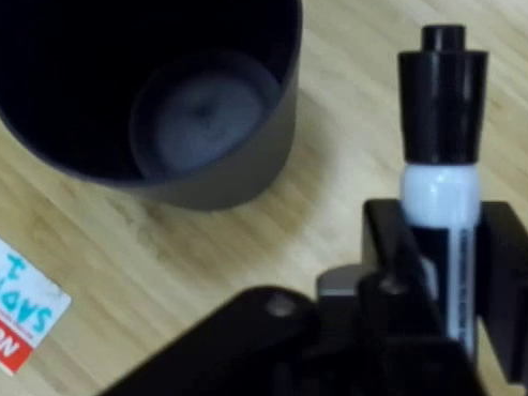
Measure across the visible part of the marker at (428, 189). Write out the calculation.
True size ≈ 1.6 cm
Edge pixels: (400, 188), (479, 191)
Apparent size = √((479 − 400)² + (191 − 188)²) = 79 px
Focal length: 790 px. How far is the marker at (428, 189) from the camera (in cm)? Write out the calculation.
Depth = focal length × true size / apparent size = 790 × 1.6 / 79 = 16.0 cm
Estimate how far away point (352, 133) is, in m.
0.318
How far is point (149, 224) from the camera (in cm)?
32.0
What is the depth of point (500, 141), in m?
0.312
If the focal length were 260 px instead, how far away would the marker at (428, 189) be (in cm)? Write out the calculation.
Depth = focal length × true size / apparent size = 260 × 1.6 / 79 = 5.3 cm
